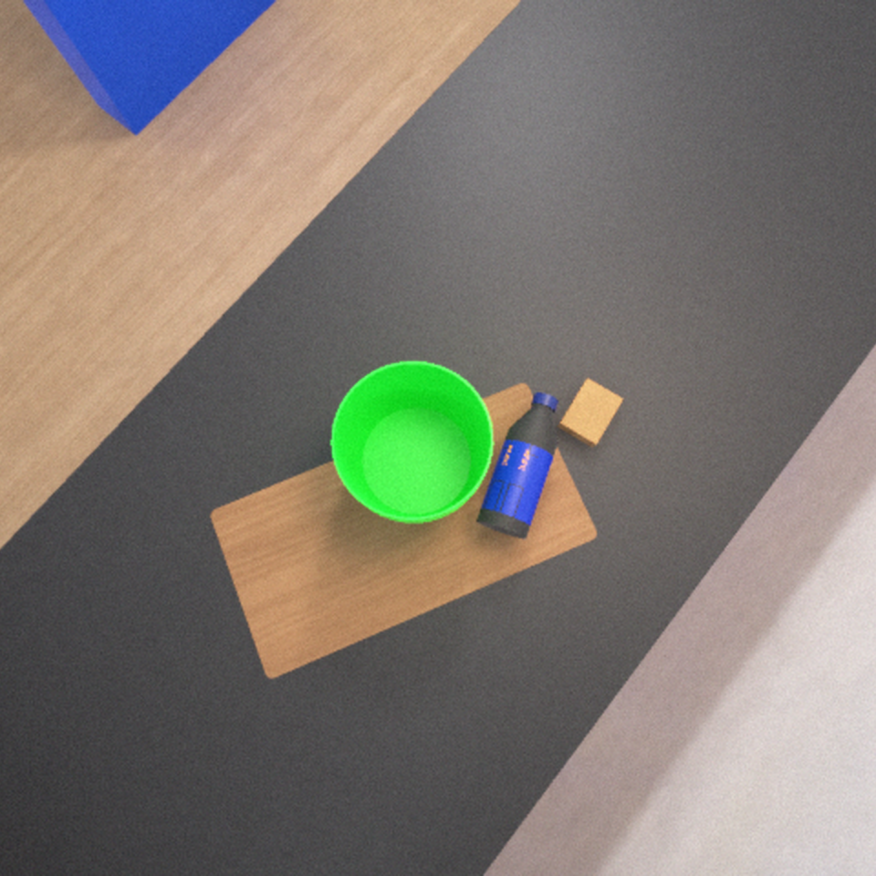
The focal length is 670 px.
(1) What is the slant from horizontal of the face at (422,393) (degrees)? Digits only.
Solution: 79
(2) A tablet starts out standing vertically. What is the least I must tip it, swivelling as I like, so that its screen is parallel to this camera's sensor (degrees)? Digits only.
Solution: 78
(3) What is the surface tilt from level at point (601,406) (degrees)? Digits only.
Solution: 0
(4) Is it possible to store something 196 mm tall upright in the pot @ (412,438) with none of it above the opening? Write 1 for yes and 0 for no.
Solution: 0
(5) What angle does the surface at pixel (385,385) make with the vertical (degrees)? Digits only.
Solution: 4
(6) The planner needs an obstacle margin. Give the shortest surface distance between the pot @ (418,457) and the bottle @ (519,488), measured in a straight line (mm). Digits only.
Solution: 16
